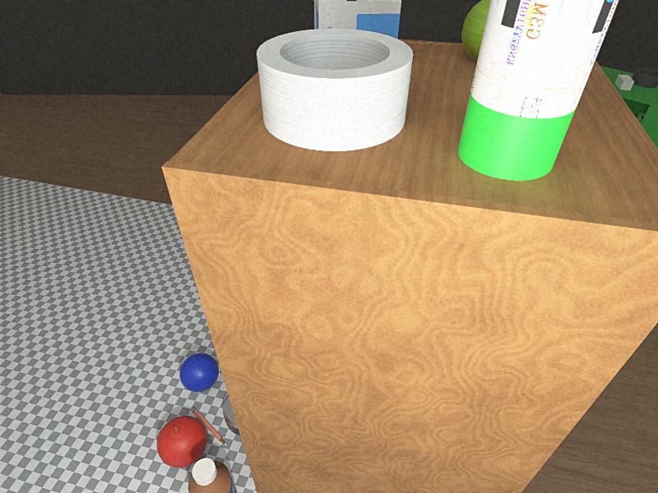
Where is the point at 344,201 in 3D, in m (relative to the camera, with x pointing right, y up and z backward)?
(0.009, 0.027, -0.258)

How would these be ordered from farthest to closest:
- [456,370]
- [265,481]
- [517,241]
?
[265,481], [456,370], [517,241]

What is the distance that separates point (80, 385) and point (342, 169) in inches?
31.00

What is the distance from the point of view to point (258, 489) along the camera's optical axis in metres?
0.628

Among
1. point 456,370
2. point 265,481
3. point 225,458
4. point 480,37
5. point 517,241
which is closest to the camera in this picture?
point 517,241

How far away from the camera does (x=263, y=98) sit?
29.8cm

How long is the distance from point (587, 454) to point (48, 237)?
1.850 metres

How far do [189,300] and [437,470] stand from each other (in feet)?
2.234

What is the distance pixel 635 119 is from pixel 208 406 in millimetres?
749

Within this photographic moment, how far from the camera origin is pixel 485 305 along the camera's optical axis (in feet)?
0.940

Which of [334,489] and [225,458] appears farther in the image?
[225,458]

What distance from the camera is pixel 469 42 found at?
397 mm

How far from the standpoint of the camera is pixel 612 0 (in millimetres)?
202

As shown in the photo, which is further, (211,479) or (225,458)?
(225,458)

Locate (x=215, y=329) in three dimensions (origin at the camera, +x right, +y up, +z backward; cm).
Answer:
(-10.0, -7.3, -37.9)

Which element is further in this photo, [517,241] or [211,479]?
[211,479]

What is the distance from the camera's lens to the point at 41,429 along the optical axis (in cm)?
75.0

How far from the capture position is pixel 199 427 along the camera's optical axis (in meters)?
0.693

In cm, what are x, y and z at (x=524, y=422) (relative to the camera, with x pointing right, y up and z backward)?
(16.6, -15.0, -36.5)

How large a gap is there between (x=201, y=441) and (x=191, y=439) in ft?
0.062

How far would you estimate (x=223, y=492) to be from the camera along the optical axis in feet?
1.924

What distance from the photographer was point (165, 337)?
2.943ft

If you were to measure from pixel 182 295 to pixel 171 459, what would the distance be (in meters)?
0.399
